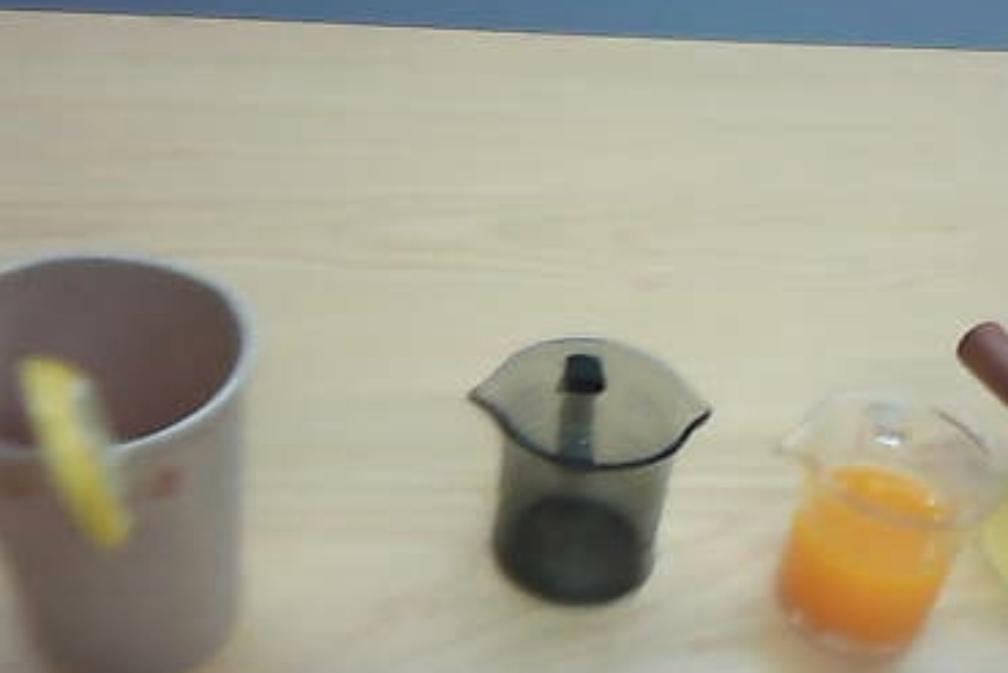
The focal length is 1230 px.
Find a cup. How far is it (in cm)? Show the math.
Pixel: (156, 336)
Opposite edges: (60, 662), (83, 254)
Apparent span = √((83 − 60)² + (662 − 254)²) = 409 px
Physical span ≈ 10.5 cm
Depth = focal length × physical span ÷ apparent span = 1230 × 10.5 ÷ 409 = 31.6 cm
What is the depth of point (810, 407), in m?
0.47
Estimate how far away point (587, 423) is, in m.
0.36
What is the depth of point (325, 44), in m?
0.61
